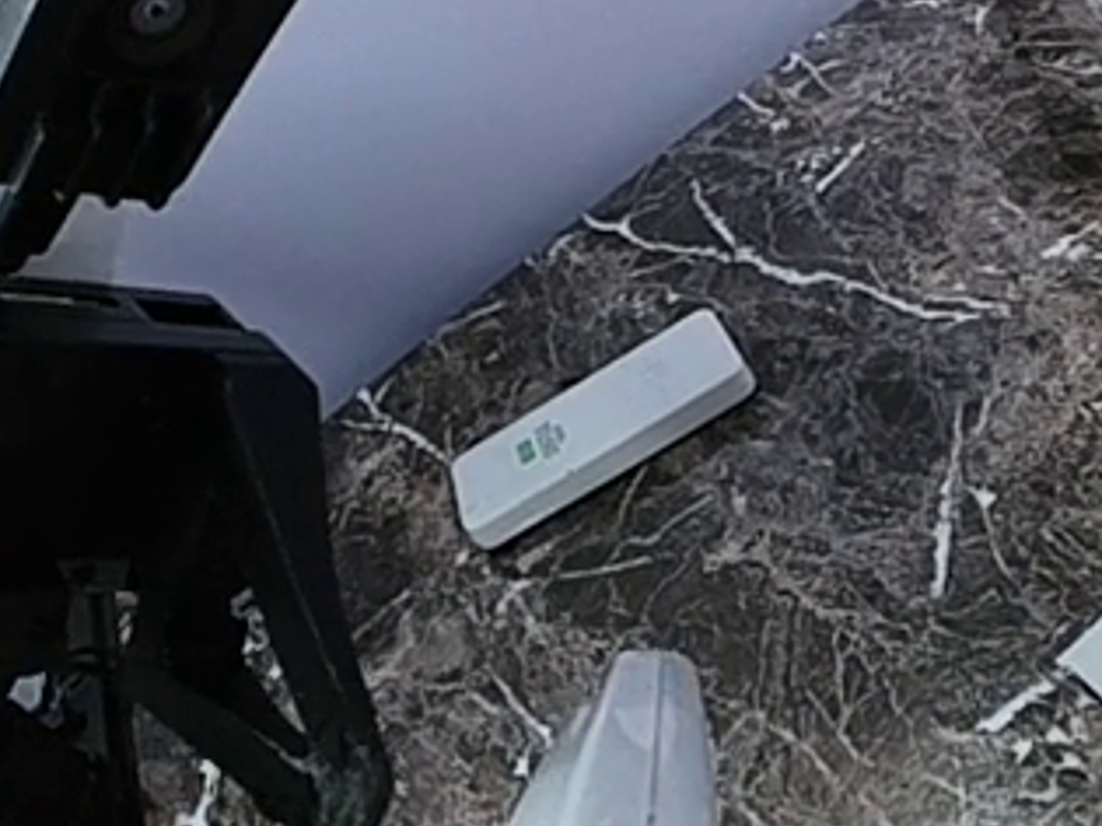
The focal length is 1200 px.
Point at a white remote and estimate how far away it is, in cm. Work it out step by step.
Location: (673, 383)
Edges: (459, 512), (735, 347)
Apparent size = sqrt((735 - 459)^2 + (512 - 347)^2) = 322 px
Actual size ≈ 13.8 cm
Distance = focal length * actual size / apparent size = 1200 * 13.8 / 322 = 51.4 cm
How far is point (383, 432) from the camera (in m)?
0.633
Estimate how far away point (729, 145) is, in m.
0.648
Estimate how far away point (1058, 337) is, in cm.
42.0
